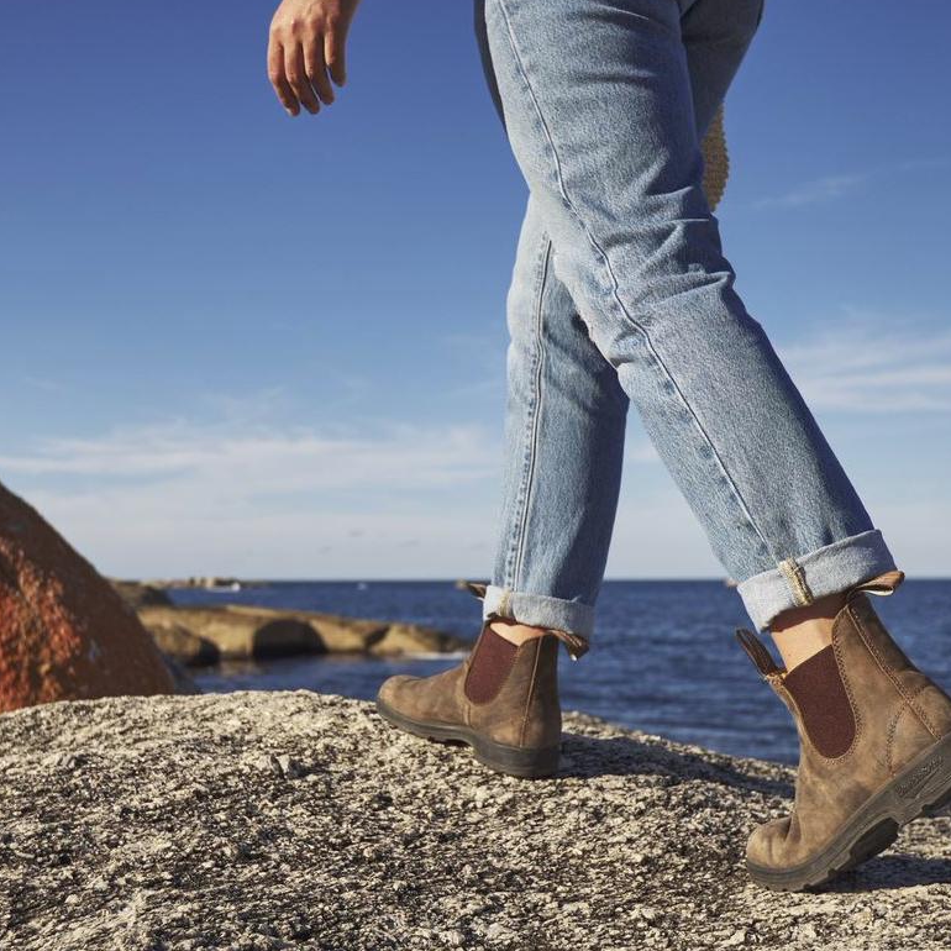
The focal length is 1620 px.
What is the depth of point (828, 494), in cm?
143.7
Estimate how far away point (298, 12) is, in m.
1.618
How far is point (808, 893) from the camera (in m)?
1.539
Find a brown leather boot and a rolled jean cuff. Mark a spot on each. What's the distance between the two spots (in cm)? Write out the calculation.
Brown leather boot: at (860, 749), depth: about 145.8 cm
Rolled jean cuff: at (815, 576), depth: about 142.9 cm
Gap in the image plane: about 16.3 cm
Depth gap = 145.8 - 142.9 = 2.9 cm
Total distance = sqrt(gap in the image plane^2 + depth gap^2) = sqrt(16.3^2 + 2.9^2) = 16.6 cm
